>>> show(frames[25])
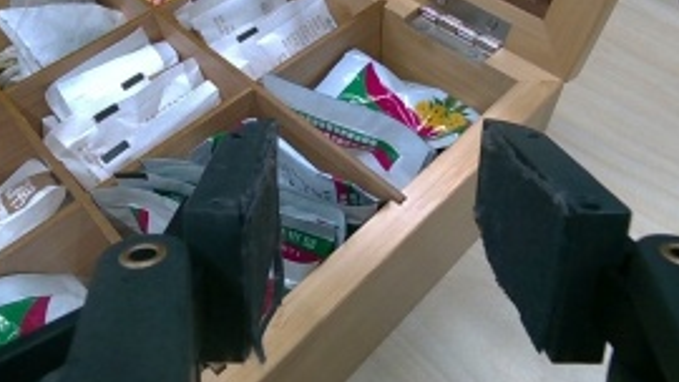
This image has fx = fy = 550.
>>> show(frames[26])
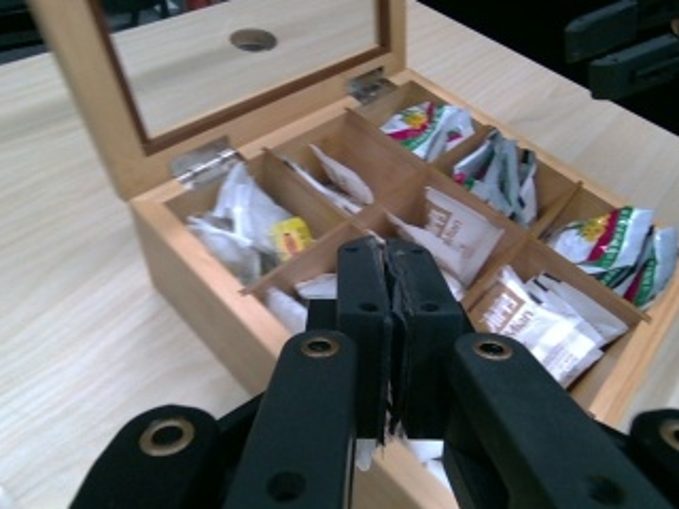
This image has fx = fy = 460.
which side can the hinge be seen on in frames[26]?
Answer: Left.
